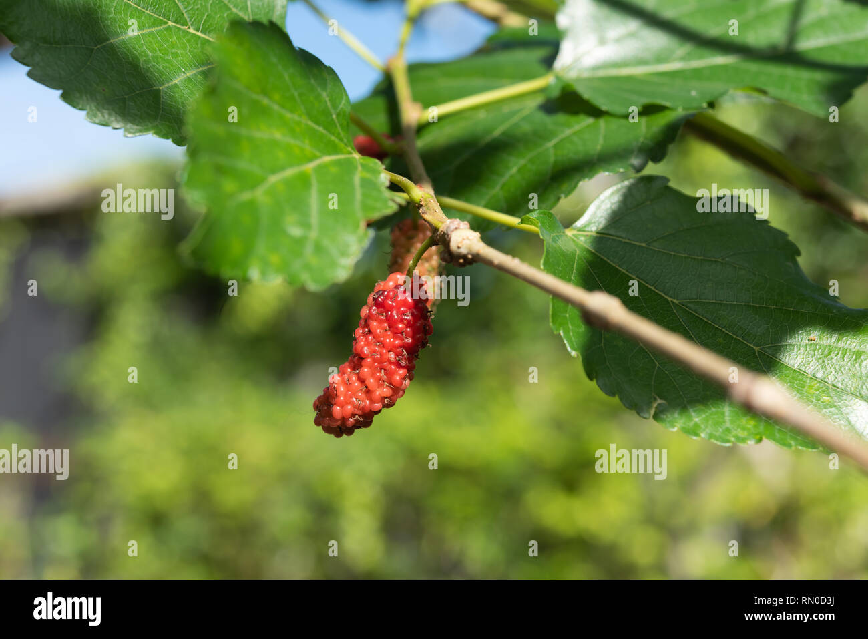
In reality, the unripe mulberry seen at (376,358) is 1 cm wide.
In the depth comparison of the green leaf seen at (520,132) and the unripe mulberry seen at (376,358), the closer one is the unripe mulberry.
